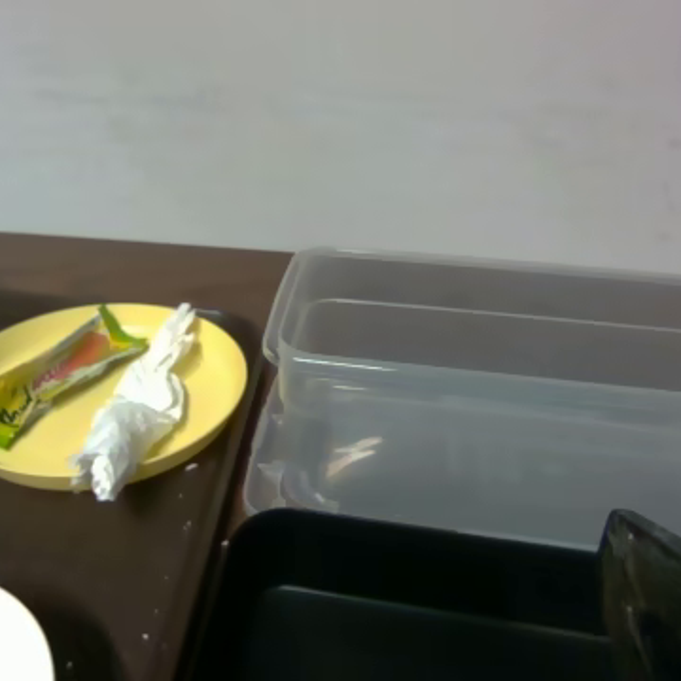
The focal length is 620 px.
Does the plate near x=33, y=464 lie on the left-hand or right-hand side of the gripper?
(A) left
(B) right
A
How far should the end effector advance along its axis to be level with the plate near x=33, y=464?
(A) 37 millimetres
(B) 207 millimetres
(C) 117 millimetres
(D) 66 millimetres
B
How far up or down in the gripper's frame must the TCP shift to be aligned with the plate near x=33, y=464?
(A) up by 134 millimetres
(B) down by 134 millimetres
B
